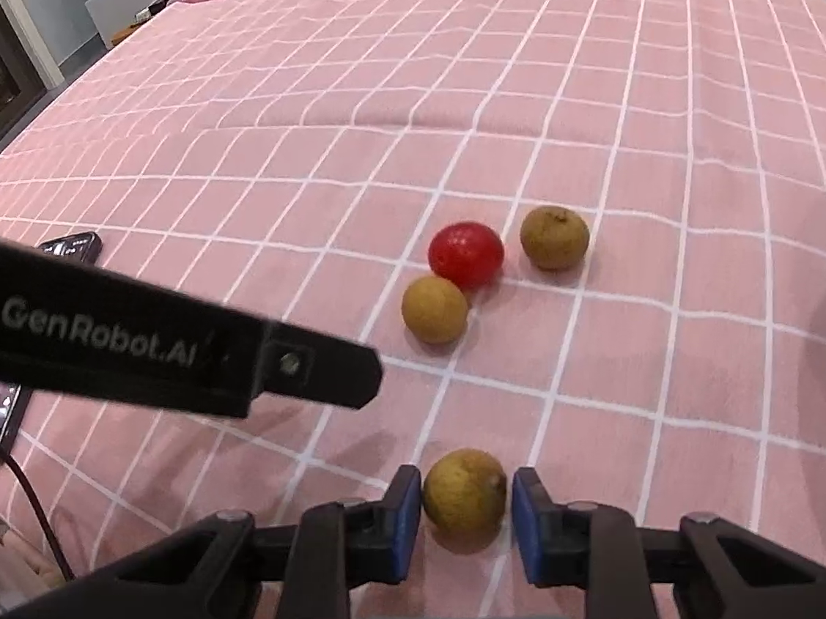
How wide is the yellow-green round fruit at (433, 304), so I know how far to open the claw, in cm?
2.4 centimeters

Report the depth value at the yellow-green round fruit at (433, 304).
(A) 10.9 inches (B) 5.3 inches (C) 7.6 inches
C

